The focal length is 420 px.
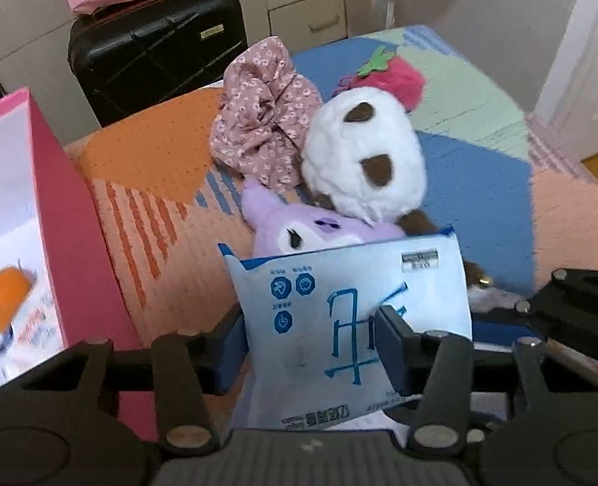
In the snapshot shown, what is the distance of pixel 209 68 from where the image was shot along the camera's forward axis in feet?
2.577

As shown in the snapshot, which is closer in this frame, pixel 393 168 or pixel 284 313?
pixel 284 313

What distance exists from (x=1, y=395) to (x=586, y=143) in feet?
4.452

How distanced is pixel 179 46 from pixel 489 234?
2.233 ft

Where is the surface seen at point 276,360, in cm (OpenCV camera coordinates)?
(-0.8, 4.1, 14.4)

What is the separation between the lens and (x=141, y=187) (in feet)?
0.992

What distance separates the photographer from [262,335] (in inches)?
5.64

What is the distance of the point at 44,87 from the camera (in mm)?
823

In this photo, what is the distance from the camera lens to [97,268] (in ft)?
0.735

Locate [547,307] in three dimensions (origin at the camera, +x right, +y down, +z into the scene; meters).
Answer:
(0.116, 0.032, 0.172)

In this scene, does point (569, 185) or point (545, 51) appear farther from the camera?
point (545, 51)

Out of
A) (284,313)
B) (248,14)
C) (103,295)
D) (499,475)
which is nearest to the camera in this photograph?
(499,475)

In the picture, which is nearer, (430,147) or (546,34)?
(430,147)

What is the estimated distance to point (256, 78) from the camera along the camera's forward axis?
0.957 ft

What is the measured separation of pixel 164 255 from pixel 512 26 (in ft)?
2.708

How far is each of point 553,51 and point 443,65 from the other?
495 mm

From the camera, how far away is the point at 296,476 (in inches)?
2.14

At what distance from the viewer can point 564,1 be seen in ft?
1.823

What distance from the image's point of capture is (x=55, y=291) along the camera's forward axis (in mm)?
142

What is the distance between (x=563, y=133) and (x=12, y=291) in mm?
1149

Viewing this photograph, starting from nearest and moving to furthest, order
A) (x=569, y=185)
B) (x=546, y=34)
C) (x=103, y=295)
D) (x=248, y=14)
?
(x=103, y=295)
(x=569, y=185)
(x=546, y=34)
(x=248, y=14)

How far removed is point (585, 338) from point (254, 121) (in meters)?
0.236

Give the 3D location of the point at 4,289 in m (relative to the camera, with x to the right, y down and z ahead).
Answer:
(-0.189, 0.033, 0.222)
